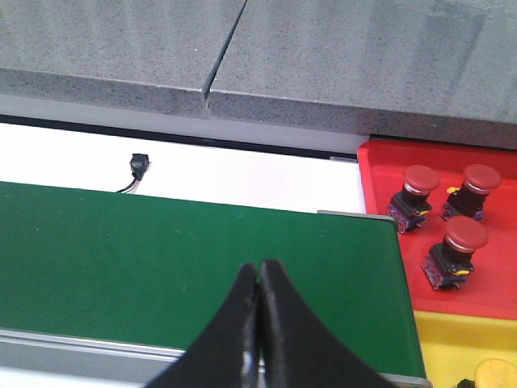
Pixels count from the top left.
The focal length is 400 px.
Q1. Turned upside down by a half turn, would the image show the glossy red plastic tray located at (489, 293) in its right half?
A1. No

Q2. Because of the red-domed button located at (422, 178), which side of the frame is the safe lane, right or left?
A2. Left

